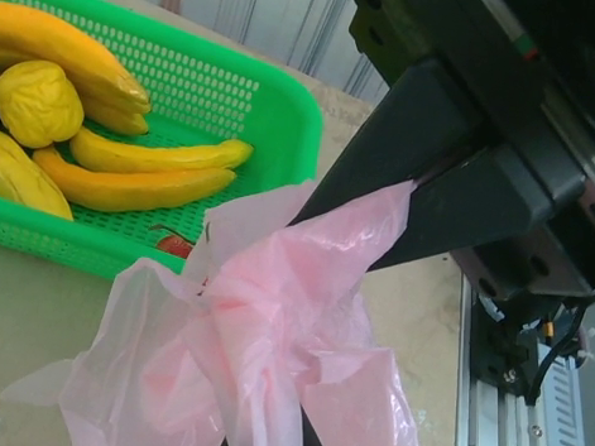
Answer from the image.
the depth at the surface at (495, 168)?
Roughly 4.3 in from the viewpoint.
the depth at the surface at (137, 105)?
Roughly 17.5 in from the viewpoint.
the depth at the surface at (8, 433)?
Roughly 11.9 in from the viewpoint.
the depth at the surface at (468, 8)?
Roughly 4.4 in from the viewpoint.
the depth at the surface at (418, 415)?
Roughly 16.7 in from the viewpoint.
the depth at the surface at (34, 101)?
Roughly 15.2 in from the viewpoint.
